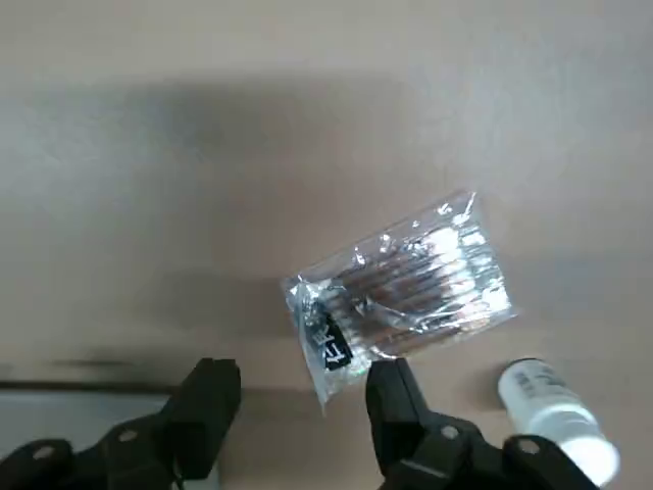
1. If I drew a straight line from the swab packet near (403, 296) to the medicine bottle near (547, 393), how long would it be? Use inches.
3.3
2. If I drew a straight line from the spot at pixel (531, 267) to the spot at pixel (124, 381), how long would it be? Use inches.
9.4
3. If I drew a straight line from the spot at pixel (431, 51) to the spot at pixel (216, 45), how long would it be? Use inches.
3.8
